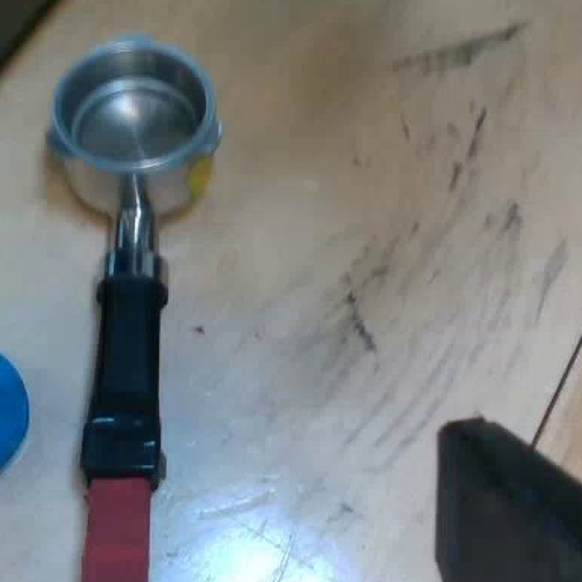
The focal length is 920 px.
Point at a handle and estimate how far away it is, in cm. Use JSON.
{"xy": [123, 429], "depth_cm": 29.7}
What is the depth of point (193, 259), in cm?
35.4
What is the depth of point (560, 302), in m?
0.356
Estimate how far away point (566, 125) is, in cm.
38.9
